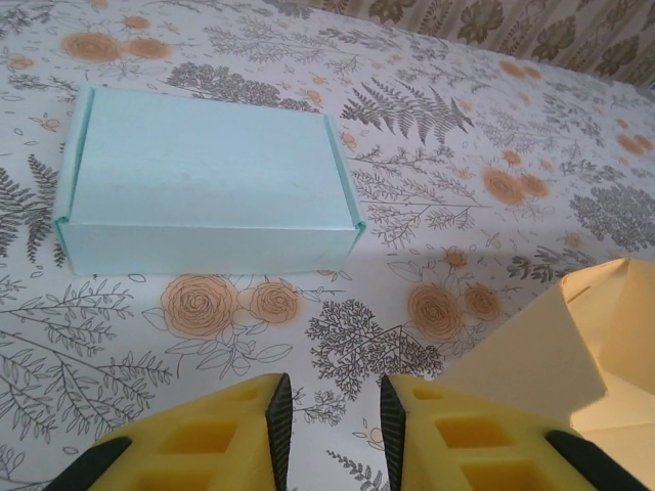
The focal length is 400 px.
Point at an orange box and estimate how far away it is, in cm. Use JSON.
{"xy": [563, 349], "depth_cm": 12.4}
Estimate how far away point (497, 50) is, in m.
0.601
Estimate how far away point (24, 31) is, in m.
0.297
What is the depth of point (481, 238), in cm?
32.0
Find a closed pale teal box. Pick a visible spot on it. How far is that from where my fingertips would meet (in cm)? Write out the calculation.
Where the fingertips would meet: pixel (338, 391), depth ≈ 9.4 cm
Closed pale teal box: pixel (206, 184), depth ≈ 21.1 cm
Ahead = object depth − fingertip depth = 21.1 − 9.4 = 11.7 cm
Right of the fingertips ≈ -6.8 cm
Down from the fingertips ≈ -6.7 cm
Distance = √(ahead² + right² + down²) = √(11.7² + (-6.8)² + (-6.7)²) = 15.1 cm
